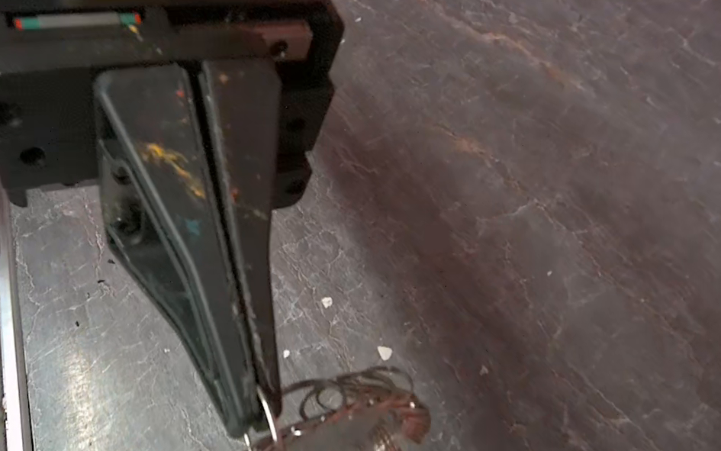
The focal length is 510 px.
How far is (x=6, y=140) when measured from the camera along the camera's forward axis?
113mm

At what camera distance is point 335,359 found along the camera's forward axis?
1.107 ft

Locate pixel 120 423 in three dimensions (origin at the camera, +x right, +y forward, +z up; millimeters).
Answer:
(-154, 305, -119)

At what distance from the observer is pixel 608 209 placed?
40.4 cm

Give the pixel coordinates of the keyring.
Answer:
[362, 420]

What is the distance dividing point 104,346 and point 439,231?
0.25m

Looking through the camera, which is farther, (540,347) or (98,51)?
(540,347)

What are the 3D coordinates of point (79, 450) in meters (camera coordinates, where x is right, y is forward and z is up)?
(-0.177, 0.295, -0.134)

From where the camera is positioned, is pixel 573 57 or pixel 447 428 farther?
pixel 573 57

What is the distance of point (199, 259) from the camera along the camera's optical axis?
0.11 meters

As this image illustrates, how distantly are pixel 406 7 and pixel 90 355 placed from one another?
390mm

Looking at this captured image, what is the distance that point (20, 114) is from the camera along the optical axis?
10.8 cm

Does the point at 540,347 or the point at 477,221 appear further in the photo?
the point at 477,221

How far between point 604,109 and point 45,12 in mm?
422

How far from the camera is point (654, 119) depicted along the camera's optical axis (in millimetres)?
445

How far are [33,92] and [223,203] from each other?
50 mm

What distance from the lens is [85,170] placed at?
0.14m

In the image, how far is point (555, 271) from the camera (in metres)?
0.38
